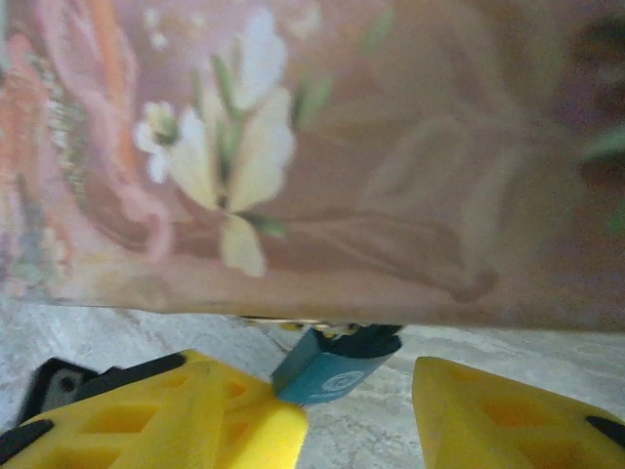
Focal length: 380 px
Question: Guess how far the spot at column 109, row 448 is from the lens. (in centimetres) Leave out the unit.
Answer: 6.3

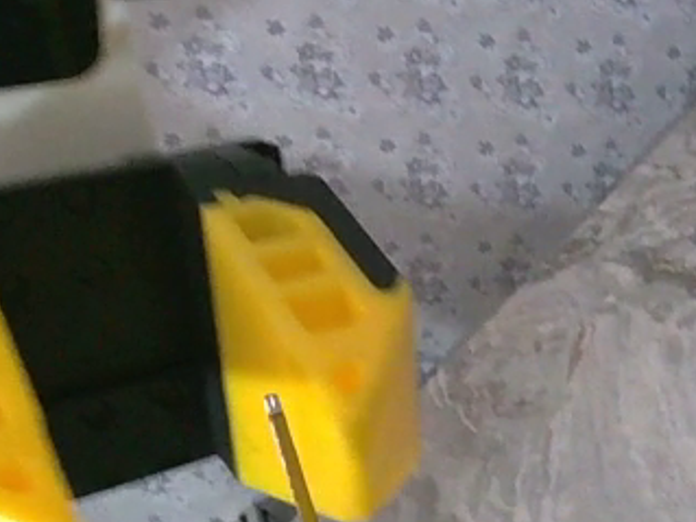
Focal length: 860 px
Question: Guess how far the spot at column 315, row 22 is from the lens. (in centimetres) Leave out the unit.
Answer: 65.6

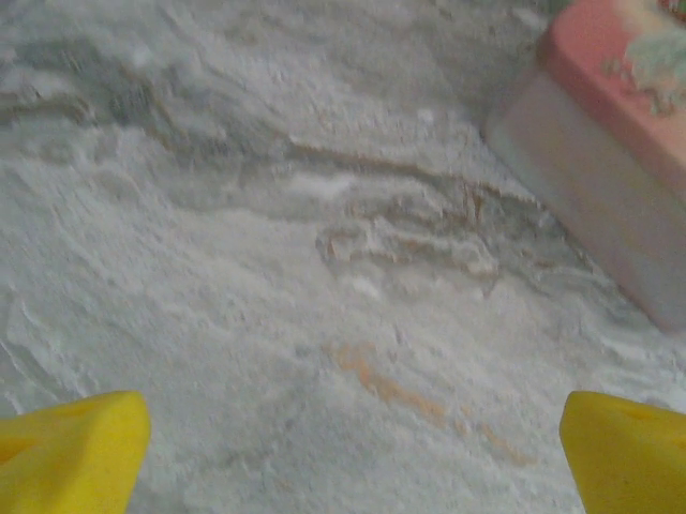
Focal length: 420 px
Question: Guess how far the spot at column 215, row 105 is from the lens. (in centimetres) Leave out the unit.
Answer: 24.9

